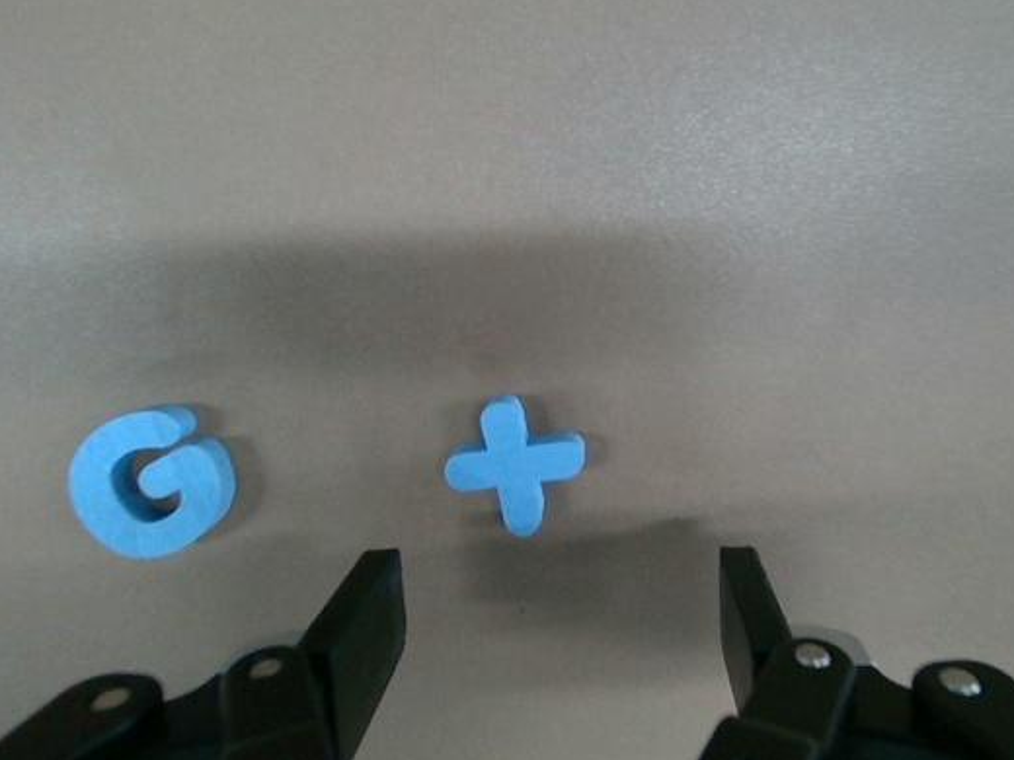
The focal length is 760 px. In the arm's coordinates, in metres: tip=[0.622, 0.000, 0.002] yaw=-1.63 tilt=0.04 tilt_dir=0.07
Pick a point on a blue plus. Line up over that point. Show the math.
Blue plus: at (515, 460)
Where the gripper would land: (561, 564)
Gap right in the picture ≈ -0.010 m
Gap up in the picture ≈ 0.026 m
Picture right, in the arm's axes = (cos(yaw), sin(yaw)) = (cos(-1.63), sin(-1.63)) = (-0.059, -0.998)
Picture up, in the arm's axes = (-sin(yaw), cos(yaw)) = (0.998, -0.059)
Move = gap right × picture right + gap up × picture up = -0.010 × (-0.059, -0.998) + 0.026 × (0.998, -0.059) = (0.027, 0.008) m
New position = tip + move = (0.622, 0.000) + (0.027, 0.008) = (0.649, 0.008) m
Distance to move = √(0.027² + 0.008²) = 0.028 m
Lined up to begin with (within 0.02 m)? 0.028 ≥ 0.02, so no
